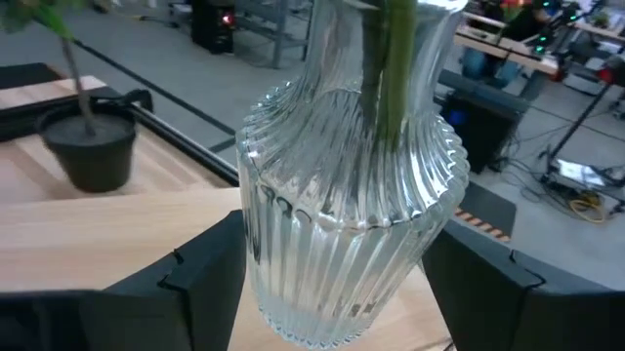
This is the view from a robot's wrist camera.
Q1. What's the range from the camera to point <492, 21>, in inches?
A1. 97.4 in

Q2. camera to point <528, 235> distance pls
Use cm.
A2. 223.7 cm

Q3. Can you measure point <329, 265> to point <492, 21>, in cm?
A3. 303.8 cm

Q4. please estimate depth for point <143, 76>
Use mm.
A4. 2684 mm

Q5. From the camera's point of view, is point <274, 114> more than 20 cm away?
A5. no

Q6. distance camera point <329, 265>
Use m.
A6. 0.077 m

